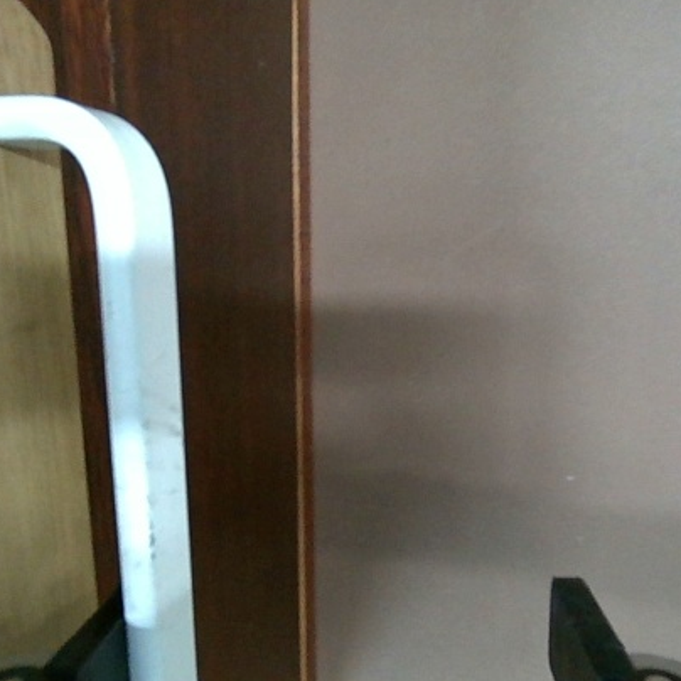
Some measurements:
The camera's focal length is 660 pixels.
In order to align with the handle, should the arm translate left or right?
left
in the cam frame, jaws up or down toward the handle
up
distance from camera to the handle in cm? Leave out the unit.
11.0
